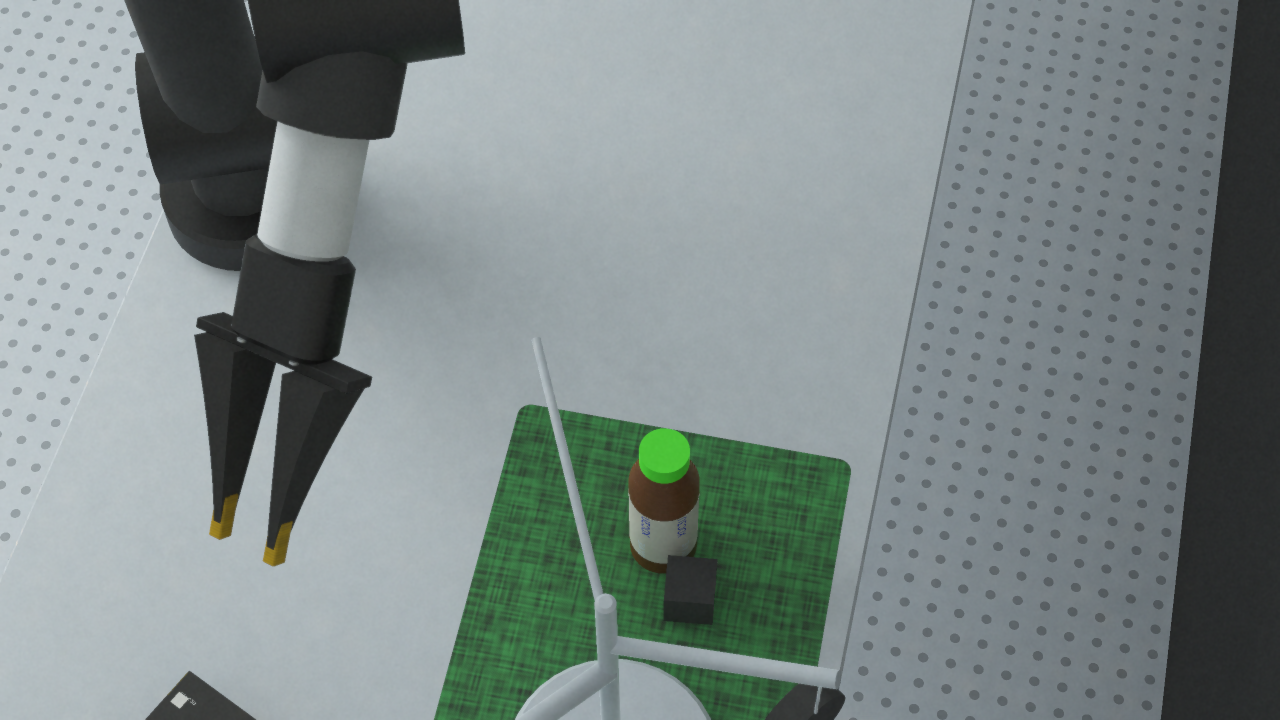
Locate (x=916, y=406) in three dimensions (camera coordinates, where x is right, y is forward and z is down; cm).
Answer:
(27.9, 204.2, 4.7)

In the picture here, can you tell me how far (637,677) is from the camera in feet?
4.031

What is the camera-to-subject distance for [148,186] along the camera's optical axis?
2.189 m

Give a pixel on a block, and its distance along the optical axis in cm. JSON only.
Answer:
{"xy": [690, 589], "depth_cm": 124.1}

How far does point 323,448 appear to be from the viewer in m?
1.033

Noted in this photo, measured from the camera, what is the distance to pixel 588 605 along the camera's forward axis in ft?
4.164

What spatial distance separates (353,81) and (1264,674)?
0.850 metres

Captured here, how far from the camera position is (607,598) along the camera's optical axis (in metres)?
1.016

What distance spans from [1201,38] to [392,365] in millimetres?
1282

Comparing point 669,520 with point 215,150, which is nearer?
point 669,520

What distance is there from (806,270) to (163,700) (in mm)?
518

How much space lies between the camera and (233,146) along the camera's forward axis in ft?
4.286

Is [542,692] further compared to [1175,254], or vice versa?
[1175,254]

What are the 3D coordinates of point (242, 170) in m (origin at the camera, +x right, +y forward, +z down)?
(-0.262, 1.331, -0.125)

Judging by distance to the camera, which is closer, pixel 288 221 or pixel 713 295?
pixel 288 221

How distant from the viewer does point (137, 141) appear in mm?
2221

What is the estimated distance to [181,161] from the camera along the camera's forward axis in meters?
1.307

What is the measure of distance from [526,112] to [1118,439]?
0.825 meters
